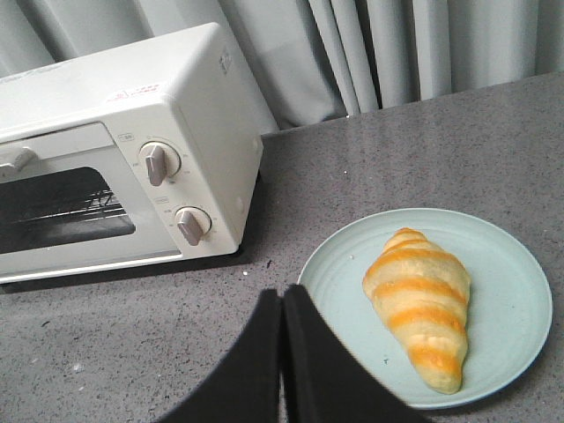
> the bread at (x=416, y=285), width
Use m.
I'd estimate 0.077 metres.
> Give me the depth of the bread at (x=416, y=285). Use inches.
It's about 13.3 inches away.
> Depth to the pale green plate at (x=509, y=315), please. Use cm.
Approximately 34.2 centimetres.
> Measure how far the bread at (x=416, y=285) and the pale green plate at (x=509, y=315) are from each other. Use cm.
~7.8 centimetres
